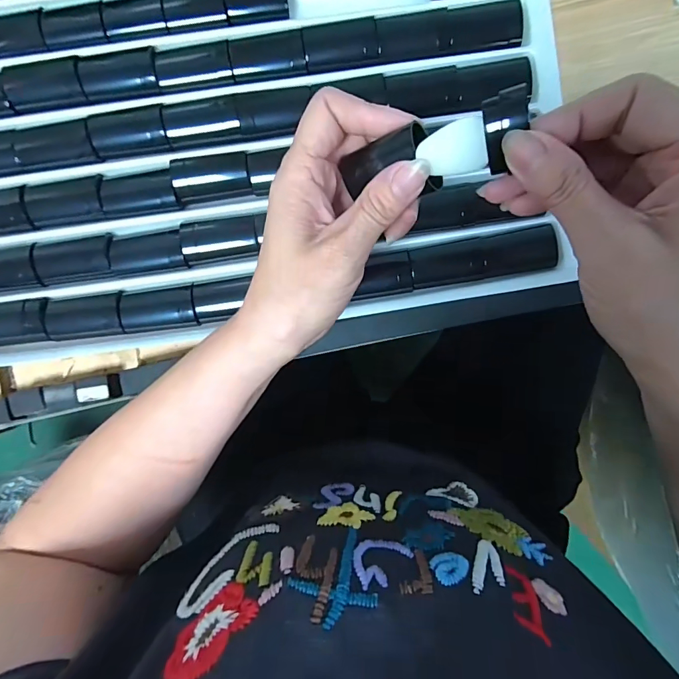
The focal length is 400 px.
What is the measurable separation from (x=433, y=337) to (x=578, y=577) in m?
0.304

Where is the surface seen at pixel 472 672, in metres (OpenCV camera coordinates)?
(0.059, 0.145, 0.176)

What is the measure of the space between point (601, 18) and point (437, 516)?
415mm

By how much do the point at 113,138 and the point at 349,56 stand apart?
7.68 inches

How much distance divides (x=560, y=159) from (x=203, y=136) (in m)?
0.276

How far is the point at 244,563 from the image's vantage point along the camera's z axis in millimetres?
228

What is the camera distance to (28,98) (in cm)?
32.7

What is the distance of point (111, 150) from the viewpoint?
32.5cm

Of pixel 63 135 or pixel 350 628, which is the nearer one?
pixel 350 628

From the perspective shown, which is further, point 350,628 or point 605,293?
point 350,628

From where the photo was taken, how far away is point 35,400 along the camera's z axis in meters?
0.339

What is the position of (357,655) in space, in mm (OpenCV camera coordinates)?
(9, 143, 187)

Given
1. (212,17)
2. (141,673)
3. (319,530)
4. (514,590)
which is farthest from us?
(212,17)

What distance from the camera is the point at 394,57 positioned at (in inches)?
12.22

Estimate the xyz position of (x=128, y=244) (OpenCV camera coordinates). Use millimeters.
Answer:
(-165, -76, 331)

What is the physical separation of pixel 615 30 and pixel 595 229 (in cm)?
30.2

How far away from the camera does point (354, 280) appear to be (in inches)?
7.86

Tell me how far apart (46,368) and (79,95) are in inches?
8.58

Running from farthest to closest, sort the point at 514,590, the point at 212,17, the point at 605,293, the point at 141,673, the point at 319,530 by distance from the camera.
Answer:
the point at 212,17, the point at 319,530, the point at 514,590, the point at 141,673, the point at 605,293

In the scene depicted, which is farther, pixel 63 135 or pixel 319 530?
pixel 63 135

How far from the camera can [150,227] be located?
0.328m

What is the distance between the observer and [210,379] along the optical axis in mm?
230

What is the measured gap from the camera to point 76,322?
1.093 ft
